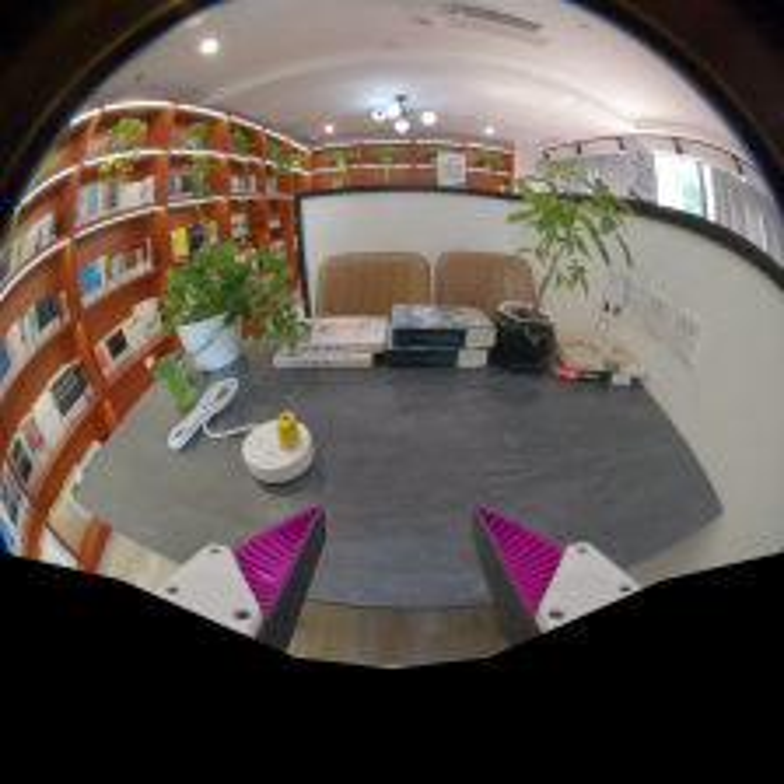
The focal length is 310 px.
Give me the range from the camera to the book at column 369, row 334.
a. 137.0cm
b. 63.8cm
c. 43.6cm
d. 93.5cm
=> b
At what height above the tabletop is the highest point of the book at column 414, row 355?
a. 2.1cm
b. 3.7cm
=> b
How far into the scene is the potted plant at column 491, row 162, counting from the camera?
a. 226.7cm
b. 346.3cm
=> b
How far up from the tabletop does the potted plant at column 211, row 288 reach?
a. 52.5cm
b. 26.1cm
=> b
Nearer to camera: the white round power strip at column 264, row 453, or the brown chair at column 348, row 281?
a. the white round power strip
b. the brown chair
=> a
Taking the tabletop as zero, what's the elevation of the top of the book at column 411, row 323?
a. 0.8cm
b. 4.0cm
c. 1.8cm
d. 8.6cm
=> d
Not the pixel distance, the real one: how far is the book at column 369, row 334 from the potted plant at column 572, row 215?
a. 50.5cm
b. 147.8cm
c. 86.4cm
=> a
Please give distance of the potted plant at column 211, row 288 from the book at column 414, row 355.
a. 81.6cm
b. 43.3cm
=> b
